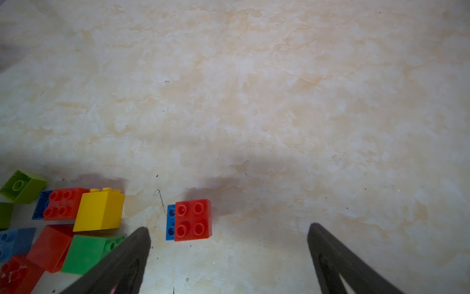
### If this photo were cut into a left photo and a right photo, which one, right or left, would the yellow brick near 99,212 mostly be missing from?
right

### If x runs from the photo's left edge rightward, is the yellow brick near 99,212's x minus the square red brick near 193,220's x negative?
yes

